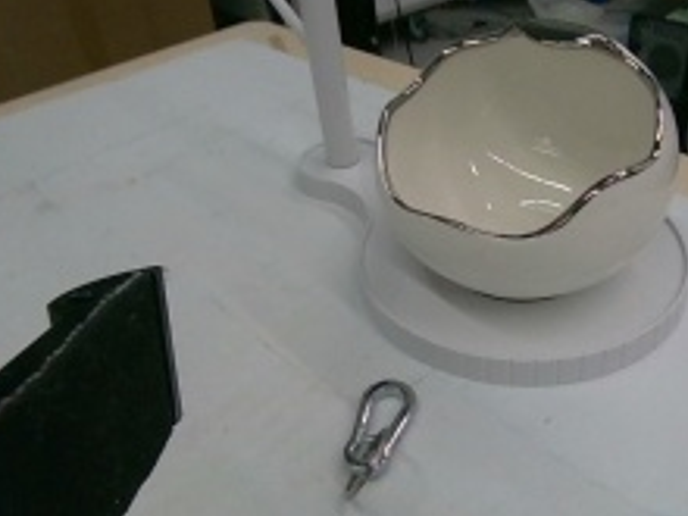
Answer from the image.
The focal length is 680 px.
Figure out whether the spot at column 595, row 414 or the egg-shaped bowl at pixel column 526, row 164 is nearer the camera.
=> the spot at column 595, row 414
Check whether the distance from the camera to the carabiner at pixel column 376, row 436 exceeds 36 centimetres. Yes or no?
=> no
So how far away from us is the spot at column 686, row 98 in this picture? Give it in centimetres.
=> ~146.5 centimetres
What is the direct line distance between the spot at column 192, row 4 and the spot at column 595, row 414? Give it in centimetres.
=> ~232.0 centimetres
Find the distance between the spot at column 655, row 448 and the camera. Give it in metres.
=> ~0.253 metres
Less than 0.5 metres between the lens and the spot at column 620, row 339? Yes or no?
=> yes
